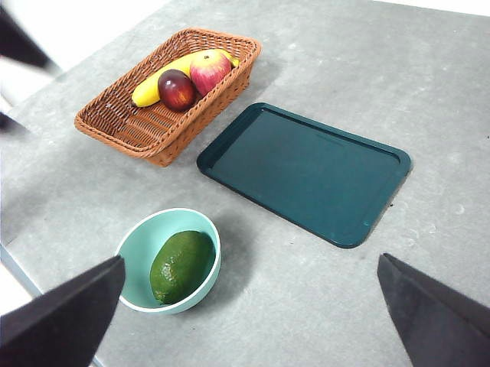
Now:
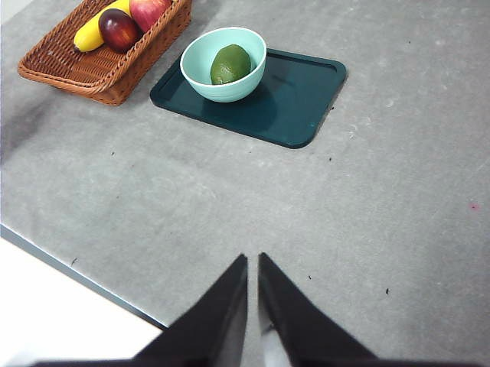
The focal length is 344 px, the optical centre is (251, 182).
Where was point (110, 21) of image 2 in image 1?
[169, 81]
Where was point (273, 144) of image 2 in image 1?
[319, 238]
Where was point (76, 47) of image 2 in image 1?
[133, 102]
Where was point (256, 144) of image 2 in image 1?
[300, 234]
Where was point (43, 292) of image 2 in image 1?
out of view
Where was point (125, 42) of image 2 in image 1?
[181, 103]
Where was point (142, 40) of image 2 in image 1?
[196, 107]
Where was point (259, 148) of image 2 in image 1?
[303, 241]
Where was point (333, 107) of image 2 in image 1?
[392, 204]
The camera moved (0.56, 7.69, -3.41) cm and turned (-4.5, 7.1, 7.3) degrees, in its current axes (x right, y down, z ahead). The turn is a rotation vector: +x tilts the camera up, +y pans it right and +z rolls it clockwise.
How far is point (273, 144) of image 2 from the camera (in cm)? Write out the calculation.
Same point in image 1: (319, 238)
Lens distortion: small
Without the rotation = (319, 238) rotated by (4.5, -7.1, -7.3) degrees = (280, 204)
Disparity in y = 204 - 144 = 60 px
Pixels from centre = 204 - 182 = 22 px
Depth = (focal length · move down - pixels from centre · move ahead) / disparity = (344 · 7.69 - 22 · (-3.41)) / 60 = (2645.36 - (-75.02)) / 60 = 2720.38 / 60 = 45.3 cm
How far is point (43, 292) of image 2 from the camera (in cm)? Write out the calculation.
Same point in image 1: out of view, so can't triangulate
Depth by eye ≈ 39.0 cm
